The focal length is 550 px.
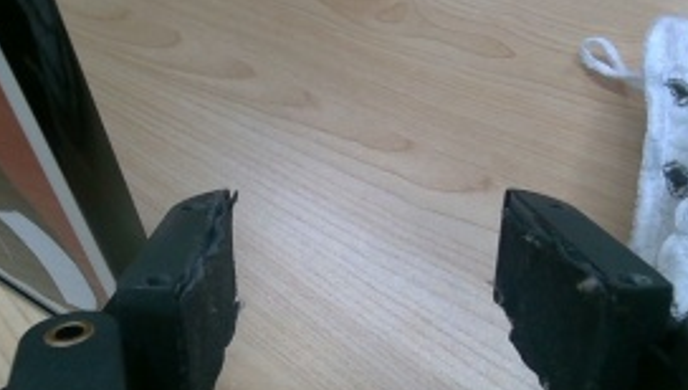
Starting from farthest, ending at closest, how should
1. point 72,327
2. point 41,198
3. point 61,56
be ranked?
1. point 41,198
2. point 61,56
3. point 72,327

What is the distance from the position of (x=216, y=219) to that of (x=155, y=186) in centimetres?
14.7

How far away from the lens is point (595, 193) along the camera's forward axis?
18.8cm

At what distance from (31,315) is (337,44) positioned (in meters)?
0.168

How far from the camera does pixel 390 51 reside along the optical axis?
23.8cm

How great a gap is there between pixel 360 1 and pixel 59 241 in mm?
176

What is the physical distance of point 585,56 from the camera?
0.215 metres

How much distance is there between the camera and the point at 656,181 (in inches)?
6.24

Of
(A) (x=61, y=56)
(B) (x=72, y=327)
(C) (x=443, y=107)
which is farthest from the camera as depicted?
(C) (x=443, y=107)

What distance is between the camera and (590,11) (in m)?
0.229

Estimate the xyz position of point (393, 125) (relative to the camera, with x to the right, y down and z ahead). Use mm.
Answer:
(19, -27, 218)

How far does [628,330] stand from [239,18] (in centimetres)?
24.0

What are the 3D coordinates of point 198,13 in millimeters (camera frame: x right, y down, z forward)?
(-74, -91, 276)

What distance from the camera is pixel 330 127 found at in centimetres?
22.4

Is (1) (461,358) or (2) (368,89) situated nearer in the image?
(1) (461,358)

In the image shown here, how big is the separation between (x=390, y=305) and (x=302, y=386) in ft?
0.127

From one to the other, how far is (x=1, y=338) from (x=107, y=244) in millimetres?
112

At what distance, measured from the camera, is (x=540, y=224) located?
88 mm

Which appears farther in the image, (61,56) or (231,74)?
(231,74)

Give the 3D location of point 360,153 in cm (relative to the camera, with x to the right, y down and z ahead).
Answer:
(0.6, -1.6, 21.5)

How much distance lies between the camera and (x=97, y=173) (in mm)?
119

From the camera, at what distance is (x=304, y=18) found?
25.9 cm

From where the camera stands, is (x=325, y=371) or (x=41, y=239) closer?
(x=41, y=239)
